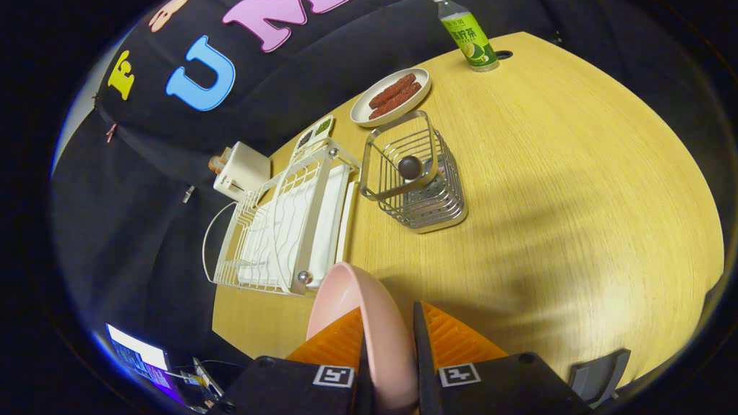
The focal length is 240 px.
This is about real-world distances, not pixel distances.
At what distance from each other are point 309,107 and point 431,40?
0.448m

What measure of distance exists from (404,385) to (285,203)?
494mm

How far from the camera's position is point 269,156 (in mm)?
889

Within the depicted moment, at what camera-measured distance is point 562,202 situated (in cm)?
16.8

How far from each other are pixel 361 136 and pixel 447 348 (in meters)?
0.454

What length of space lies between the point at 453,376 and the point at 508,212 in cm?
19.9

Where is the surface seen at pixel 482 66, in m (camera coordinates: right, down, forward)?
(0.197, -0.303, 0.323)

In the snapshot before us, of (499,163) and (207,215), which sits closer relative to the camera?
(499,163)

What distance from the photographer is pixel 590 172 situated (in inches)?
6.03

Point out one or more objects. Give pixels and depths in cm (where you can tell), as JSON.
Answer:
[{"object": "small tray", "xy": [313, 133], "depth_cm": 61.5}, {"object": "white box", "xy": [241, 169], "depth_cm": 59.8}, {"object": "pink plate", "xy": [373, 324], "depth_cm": 9.8}, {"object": "white wire dish rack", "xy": [284, 229]}, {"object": "wire basket", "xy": [418, 175]}, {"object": "wooden table", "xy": [580, 193], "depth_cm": 15.6}]

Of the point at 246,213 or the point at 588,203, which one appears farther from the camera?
the point at 246,213

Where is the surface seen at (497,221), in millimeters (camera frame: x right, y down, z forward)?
(129, 16, 213)

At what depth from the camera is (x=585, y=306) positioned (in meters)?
0.111

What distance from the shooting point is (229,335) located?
48.1cm

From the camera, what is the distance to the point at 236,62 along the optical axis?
0.514 metres

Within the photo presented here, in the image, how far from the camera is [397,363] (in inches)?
3.05

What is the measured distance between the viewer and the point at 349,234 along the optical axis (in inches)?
13.89

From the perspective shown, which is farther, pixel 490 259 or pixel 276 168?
pixel 276 168
